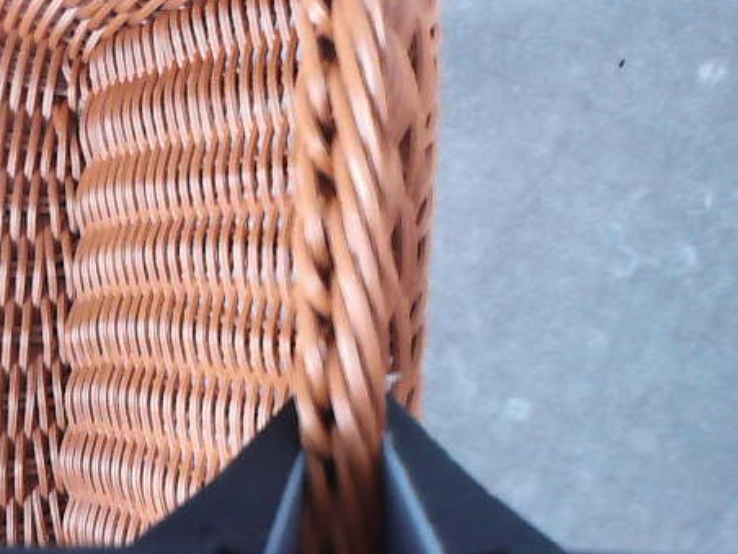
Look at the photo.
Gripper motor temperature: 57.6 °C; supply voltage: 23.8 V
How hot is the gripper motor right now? The gripper motor is at 57.6 °C.
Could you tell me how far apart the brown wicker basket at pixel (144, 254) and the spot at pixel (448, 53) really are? 8.8 inches
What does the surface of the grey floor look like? Mottled, with pale blotches
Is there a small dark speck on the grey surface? Yes, near the top right.
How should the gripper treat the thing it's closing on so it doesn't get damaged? Grip the rim firmly but gently, so the woven strands don't crack or bend.
